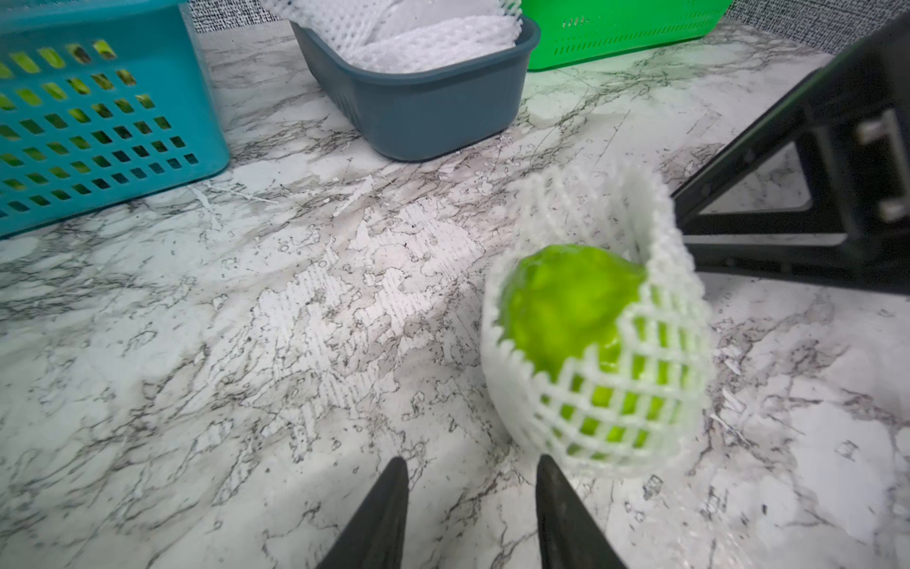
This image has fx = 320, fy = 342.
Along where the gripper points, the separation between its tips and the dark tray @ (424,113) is 18.6 cm.
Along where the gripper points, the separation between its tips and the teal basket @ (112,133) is 14.4 cm.
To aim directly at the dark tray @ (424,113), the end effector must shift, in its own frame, up.
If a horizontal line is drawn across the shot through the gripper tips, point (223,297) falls above it.
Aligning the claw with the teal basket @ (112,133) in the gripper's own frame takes 20.9 cm left and 8.1 cm up.
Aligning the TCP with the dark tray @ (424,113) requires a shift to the left.
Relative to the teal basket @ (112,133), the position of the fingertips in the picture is lower.
